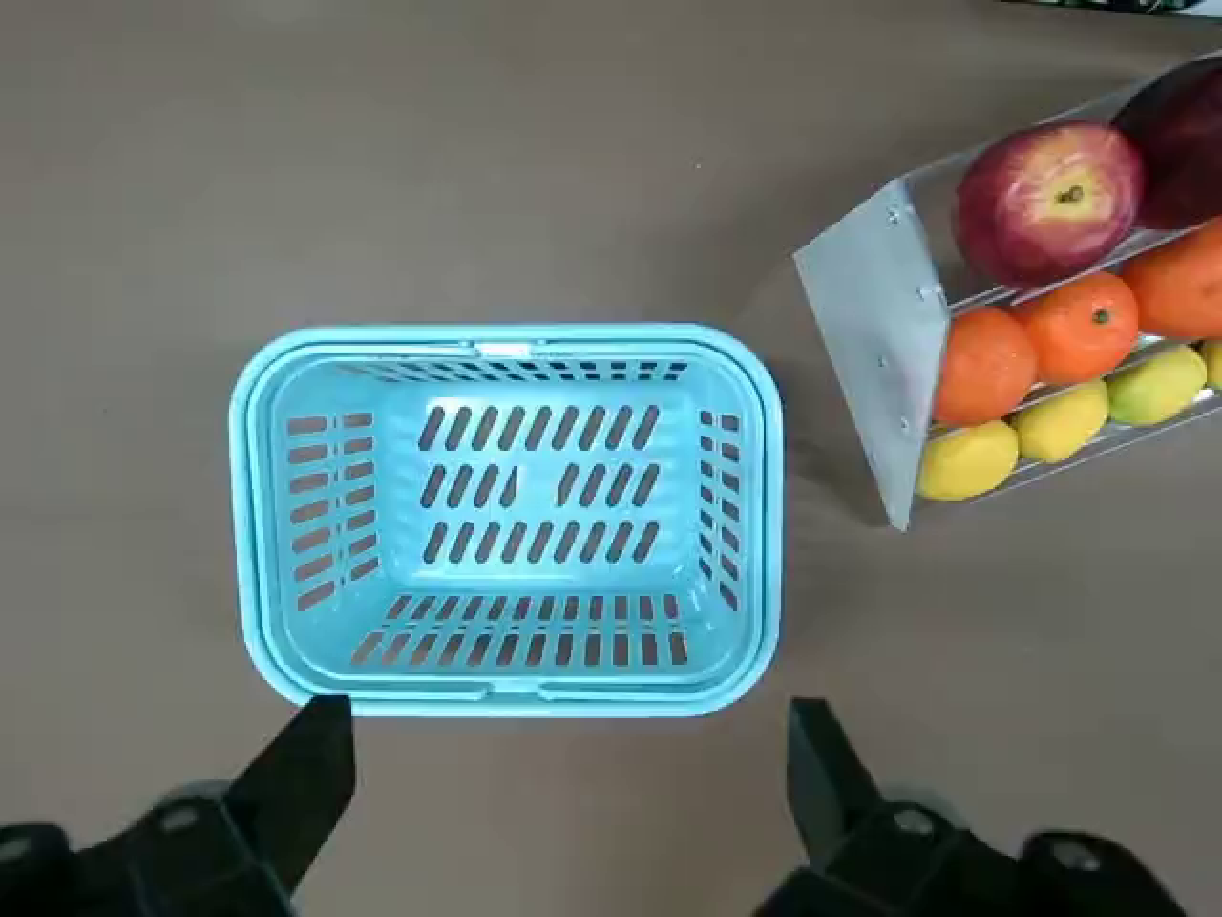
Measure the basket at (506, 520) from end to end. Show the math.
True size ≈ 31.8 cm
Edges: (235, 520), (779, 520)
Size in pixels = 779 - 235 = 544 px
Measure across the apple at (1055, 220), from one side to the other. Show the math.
True size ≈ 7.1 cm
Edges: (1026, 130), (1073, 273)
Size in pixels = √((1073 - 1026)² + (273 - 130)²) = 151 px
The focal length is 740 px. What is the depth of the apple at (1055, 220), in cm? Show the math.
Distance = focal length · true size / size in pixels = 740 · 7.1 / 151 = 34.8 cm
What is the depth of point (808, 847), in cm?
12.1
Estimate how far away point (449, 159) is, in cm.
58.4
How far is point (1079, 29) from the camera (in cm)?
56.9
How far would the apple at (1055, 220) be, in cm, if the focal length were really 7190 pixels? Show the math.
Distance = focal length · true size / size in pixels = 7190 · 7.1 / 151 = 338.1 cm
